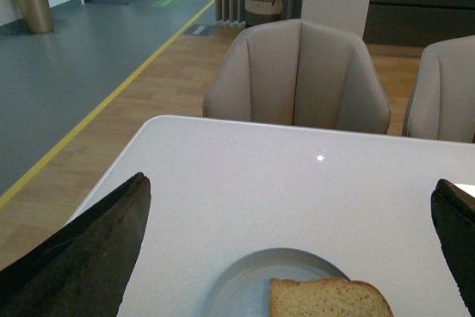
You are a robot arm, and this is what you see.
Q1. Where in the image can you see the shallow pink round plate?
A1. shallow pink round plate not visible

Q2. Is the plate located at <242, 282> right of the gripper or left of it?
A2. left

